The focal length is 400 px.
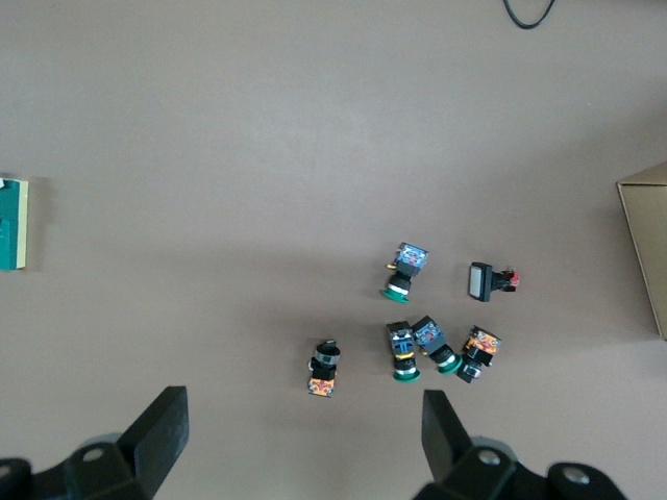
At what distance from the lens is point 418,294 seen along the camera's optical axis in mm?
571

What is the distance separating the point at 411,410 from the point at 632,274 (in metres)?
0.374

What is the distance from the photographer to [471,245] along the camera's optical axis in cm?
56.3

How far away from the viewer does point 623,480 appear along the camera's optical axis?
619mm

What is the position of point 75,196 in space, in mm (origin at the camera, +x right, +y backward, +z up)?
(-354, -544, 75)

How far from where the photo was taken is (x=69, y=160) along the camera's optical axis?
537 mm

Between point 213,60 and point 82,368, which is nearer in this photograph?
point 213,60

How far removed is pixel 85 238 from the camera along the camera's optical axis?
1.811 ft

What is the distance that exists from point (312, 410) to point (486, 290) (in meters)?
0.305

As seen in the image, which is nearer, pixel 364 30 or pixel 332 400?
pixel 364 30

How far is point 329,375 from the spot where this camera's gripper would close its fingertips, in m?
0.412

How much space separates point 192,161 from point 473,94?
0.387 meters

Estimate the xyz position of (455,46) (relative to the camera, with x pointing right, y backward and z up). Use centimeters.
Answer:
(15.7, -52.5, 27.0)

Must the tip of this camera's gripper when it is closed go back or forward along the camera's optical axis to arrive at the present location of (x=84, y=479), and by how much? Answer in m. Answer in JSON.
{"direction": "back", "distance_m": 0.067}

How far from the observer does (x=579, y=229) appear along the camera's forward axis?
1.843 feet

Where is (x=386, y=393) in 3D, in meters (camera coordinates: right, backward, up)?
(0.074, -0.592, -0.208)

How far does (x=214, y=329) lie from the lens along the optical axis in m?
0.573

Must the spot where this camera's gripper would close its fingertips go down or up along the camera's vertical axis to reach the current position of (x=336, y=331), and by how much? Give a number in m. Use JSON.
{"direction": "down", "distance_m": 0.055}

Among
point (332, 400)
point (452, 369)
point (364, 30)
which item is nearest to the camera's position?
point (364, 30)

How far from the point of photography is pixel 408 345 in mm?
547

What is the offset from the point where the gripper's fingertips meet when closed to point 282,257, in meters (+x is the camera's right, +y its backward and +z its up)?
(-0.063, -0.397, 0.051)

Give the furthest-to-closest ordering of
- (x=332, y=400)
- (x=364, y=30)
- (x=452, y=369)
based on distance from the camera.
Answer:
(x=332, y=400)
(x=452, y=369)
(x=364, y=30)

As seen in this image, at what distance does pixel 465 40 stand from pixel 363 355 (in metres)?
0.451

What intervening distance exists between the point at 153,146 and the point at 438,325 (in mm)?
464

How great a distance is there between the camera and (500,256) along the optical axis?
0.566 meters

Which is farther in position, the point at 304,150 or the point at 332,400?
the point at 332,400

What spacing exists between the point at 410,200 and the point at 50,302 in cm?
52.4
